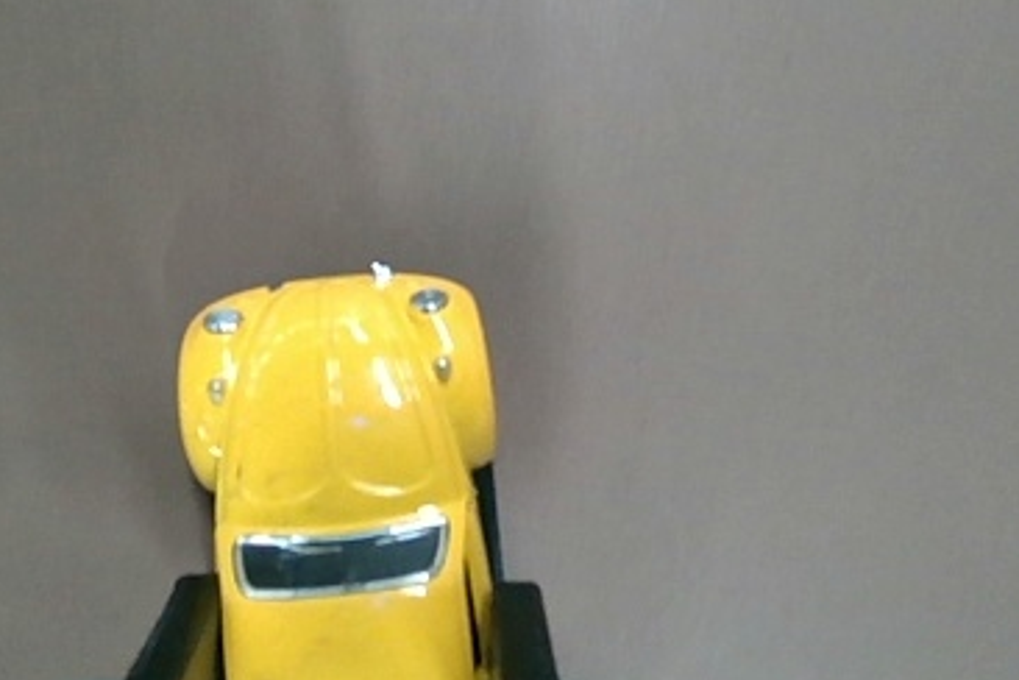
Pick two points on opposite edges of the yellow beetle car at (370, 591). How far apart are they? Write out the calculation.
Real size ~ 3.8 cm
Endpoints: (223, 608), (491, 578)
Apparent size = sqrt((491 - 223)**2 + (608 - 578)**2) = 270 px
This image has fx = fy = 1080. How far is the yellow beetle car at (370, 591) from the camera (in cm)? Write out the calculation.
Depth = focal length * real size / apparent size = 1080 * 3.8 / 270 = 15.2 cm
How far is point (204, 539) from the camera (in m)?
0.18
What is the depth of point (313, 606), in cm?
14.5
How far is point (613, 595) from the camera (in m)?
0.19
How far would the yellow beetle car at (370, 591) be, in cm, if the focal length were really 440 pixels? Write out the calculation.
Depth = focal length * real size / apparent size = 440 * 3.8 / 270 = 6.2 cm
